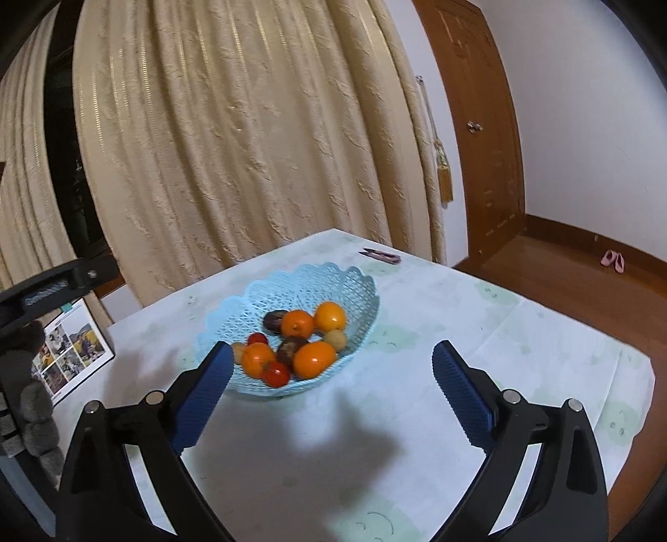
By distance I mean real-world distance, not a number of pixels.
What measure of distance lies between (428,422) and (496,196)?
6.084 ft

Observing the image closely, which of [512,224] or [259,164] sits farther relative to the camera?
[512,224]

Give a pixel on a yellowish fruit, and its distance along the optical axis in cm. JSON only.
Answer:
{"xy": [336, 339], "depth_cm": 26.1}

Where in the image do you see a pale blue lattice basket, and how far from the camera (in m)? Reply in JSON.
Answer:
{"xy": [359, 288], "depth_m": 0.309}

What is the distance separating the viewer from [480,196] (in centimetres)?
139.8

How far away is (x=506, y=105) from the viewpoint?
133.6 cm

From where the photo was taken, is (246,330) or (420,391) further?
(246,330)

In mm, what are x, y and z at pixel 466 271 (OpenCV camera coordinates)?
(892, -13, 1522)

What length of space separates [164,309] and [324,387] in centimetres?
43.1

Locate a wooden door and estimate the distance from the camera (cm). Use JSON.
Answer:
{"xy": [480, 138], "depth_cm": 126.2}

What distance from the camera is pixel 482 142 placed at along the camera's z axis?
1286 mm

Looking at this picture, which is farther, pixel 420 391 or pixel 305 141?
pixel 305 141

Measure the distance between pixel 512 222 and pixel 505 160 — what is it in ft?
1.72

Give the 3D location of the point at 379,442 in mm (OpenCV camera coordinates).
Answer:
(39, 132, 168)

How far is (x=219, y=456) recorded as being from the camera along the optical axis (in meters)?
0.18

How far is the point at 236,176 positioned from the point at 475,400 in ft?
2.67

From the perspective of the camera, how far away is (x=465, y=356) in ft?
0.71

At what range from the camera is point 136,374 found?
1.013ft

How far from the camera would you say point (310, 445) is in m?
0.18

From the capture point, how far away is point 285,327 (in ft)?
0.94
